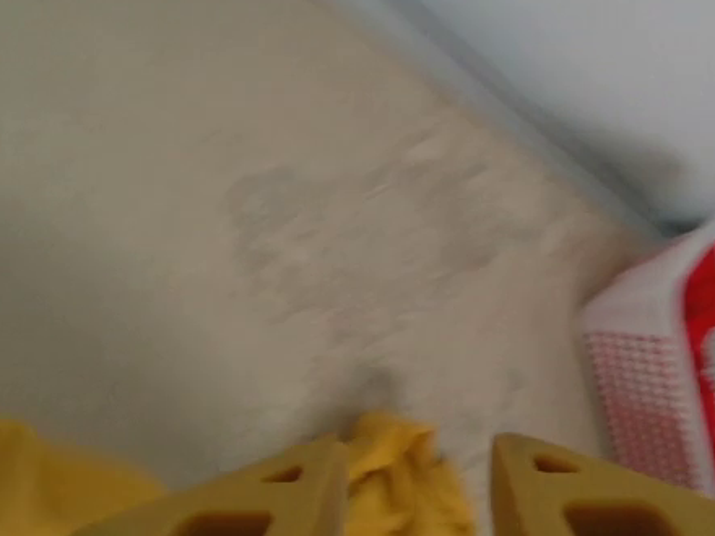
Q1. Which is at less depth: the spot at pixel (96, 241) or the shirt at (389, 457)?
A1. The spot at pixel (96, 241)

Q2. Determine the distance from the spot at pixel (93, 15) to the shirt at (389, 457). (in mm) No need to be exact.
A2. Approx. 267 millimeters

Q3. From the camera, how far is the spot at pixel (548, 96) (mm)? No need to be exact.
A3. Approx. 622 millimeters

Q4. Estimate the distance between the camera and the spot at pixel (207, 299). (in mm) No need to be exact.
A4. Approx. 320 millimeters

Q5. What's the 3D distance the spot at pixel (119, 296) to the spot at pixel (205, 210) (mm)? No need to be exact.
A5. Approx. 60 millimeters

Q6. depth from camera for the spot at pixel (205, 210)
(in mm) No need to be exact.
A6. Approx. 323 millimeters

Q7. What distance is there between the spot at pixel (96, 241) and the spot at pixel (548, 96) (mm)? No need to be exact.
A7. Approx. 484 millimeters

